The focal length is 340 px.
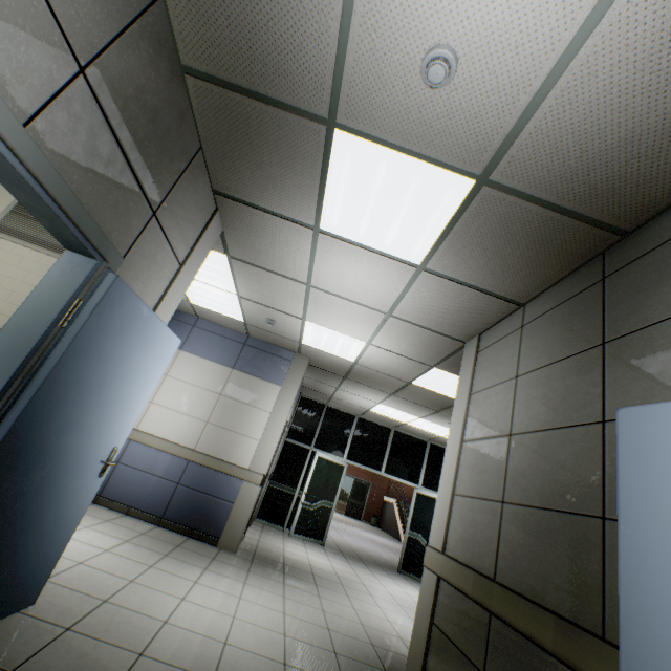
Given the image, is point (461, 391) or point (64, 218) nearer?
point (64, 218)

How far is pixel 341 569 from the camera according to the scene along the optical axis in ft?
21.0

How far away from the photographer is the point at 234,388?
593 cm

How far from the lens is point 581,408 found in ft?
6.59

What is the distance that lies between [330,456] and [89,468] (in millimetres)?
6900

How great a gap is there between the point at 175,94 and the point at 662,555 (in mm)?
3287

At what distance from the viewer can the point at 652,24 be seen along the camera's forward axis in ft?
4.29

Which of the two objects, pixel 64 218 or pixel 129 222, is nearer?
pixel 64 218

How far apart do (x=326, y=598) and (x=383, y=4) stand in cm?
587

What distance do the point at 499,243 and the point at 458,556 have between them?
8.06 ft

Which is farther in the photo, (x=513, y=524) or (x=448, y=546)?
(x=448, y=546)

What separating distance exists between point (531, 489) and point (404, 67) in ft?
8.41

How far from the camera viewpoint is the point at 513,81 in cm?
160

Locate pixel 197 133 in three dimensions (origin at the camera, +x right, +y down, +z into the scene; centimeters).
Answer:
(-103, -150, 250)

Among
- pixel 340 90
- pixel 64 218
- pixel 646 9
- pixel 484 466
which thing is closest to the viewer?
pixel 646 9

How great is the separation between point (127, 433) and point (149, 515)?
3.28 meters

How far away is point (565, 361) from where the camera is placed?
89.7 inches

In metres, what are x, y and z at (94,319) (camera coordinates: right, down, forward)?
(-1.42, -0.10, 1.98)

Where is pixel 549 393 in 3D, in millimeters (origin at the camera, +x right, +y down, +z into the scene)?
(1479, 401, 2314)

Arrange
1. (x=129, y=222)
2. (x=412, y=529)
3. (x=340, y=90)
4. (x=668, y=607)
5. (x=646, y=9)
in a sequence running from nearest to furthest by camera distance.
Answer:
(x=668, y=607) < (x=646, y=9) < (x=340, y=90) < (x=129, y=222) < (x=412, y=529)

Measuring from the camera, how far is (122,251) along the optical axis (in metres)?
2.16

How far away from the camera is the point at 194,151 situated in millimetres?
2543

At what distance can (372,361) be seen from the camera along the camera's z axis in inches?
214
